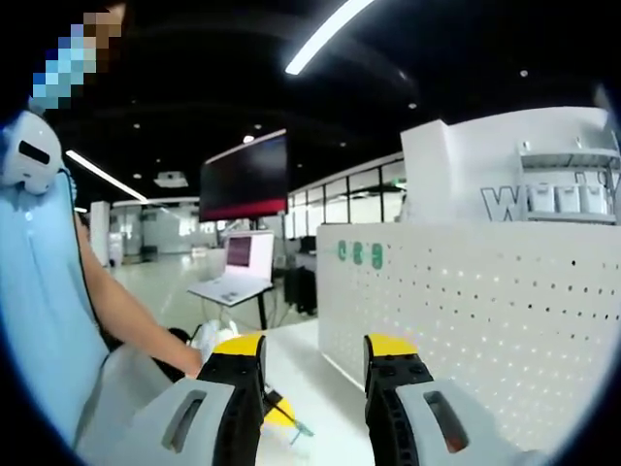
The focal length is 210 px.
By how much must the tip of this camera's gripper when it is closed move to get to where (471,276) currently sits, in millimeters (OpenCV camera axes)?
(179, -12, 66)

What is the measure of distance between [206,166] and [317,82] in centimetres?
169.8

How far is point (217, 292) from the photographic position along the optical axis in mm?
790

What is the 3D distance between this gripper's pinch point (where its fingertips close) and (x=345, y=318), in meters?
0.328

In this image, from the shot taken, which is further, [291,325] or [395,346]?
[291,325]

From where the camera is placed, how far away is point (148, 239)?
4.192 meters

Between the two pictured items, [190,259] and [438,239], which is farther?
[190,259]

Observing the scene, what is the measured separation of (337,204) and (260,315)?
171.80 inches

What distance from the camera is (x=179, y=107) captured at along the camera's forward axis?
1.761 metres

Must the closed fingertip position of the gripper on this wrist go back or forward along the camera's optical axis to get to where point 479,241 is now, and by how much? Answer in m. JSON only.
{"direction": "forward", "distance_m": 0.055}

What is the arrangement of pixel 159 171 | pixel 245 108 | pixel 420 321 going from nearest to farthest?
pixel 420 321 → pixel 245 108 → pixel 159 171

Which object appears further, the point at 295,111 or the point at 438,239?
the point at 295,111

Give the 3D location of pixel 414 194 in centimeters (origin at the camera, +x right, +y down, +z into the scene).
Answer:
(138.4, -62.7, 254.4)

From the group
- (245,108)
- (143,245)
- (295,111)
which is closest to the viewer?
(245,108)

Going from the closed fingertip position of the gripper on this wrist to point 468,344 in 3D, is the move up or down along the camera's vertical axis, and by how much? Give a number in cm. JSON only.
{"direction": "down", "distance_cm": 7.9}

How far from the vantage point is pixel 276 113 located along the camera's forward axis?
7.593 ft

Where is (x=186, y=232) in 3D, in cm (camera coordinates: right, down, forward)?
(-327.6, -20.0, 456.9)

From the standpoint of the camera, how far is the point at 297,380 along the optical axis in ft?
1.362

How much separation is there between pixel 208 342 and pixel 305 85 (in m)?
2.474

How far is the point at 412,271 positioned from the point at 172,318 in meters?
2.997

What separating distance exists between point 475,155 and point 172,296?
5.146m

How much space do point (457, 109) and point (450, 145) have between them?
52.6 centimetres

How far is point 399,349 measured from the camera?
0.268ft

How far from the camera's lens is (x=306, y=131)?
2.868 metres

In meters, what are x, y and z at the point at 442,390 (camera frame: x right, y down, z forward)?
(0.043, 0.050, 0.045)

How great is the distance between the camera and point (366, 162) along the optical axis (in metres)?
4.078

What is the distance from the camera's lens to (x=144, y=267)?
3984mm
